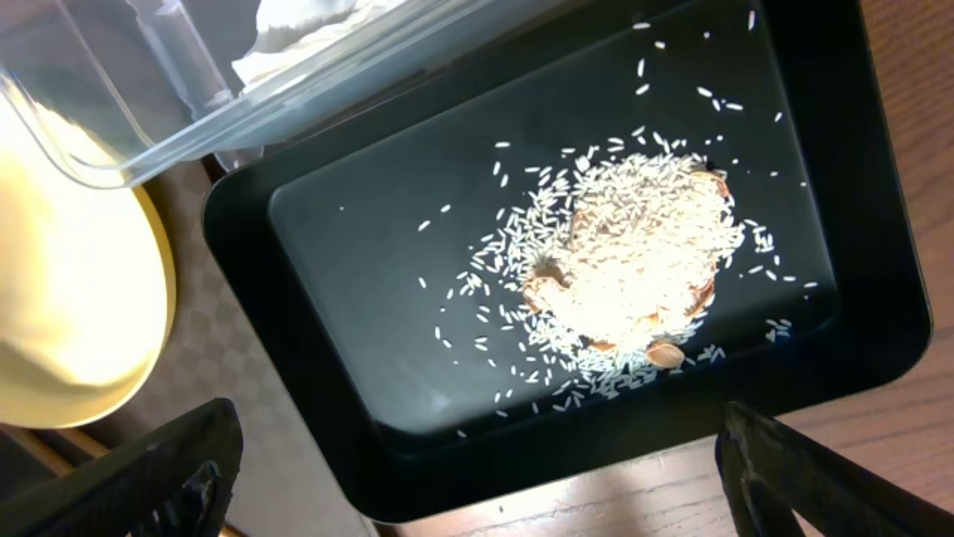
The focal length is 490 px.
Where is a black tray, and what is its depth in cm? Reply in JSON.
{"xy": [316, 214], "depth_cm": 24.7}
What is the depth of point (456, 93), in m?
0.222
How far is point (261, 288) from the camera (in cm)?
23.4
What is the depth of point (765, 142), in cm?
21.8
